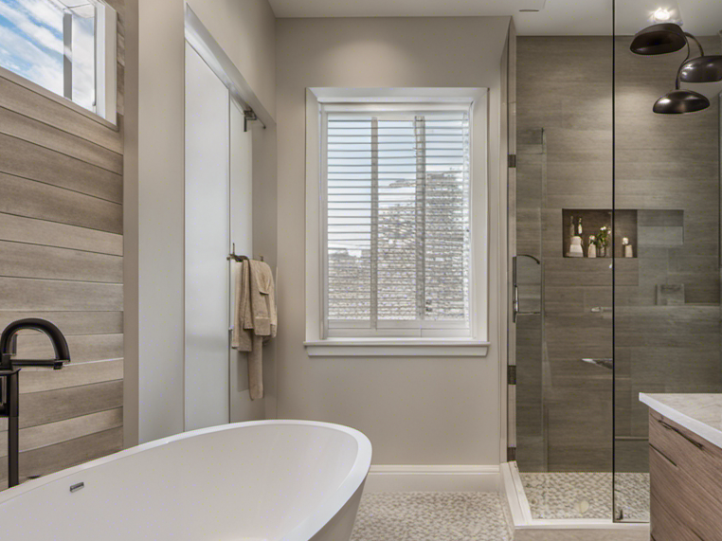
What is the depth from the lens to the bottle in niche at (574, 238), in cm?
339.3
